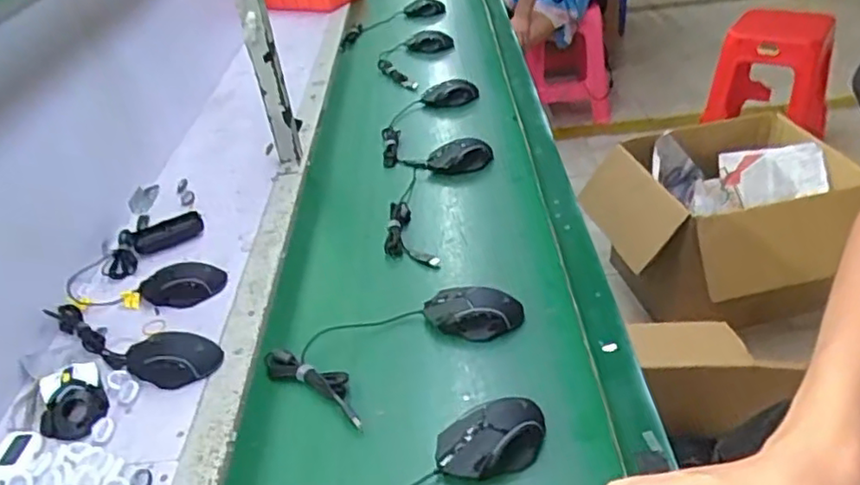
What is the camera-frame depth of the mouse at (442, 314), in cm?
78.1
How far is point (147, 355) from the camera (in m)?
0.820
